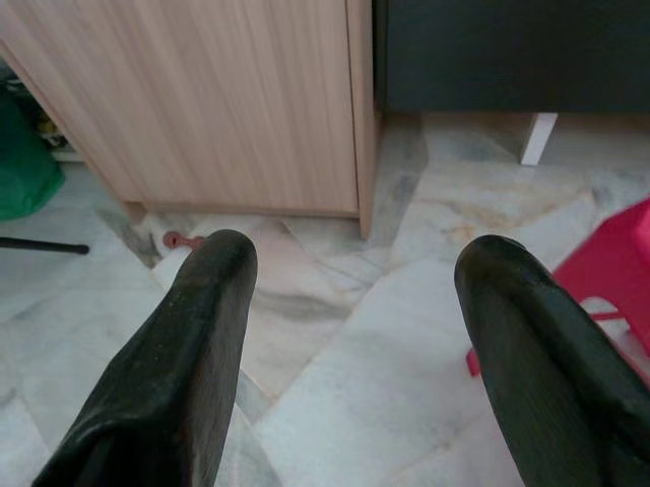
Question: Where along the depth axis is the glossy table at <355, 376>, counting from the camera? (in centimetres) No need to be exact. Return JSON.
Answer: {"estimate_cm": null}

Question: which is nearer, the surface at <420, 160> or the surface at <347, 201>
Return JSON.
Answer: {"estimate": "surface at <347, 201>"}

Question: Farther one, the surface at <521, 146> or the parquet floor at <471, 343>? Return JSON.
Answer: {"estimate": null}

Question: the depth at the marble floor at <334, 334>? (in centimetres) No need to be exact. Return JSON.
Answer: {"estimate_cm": 77}

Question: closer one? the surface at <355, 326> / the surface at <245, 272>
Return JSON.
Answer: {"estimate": "surface at <245, 272>"}

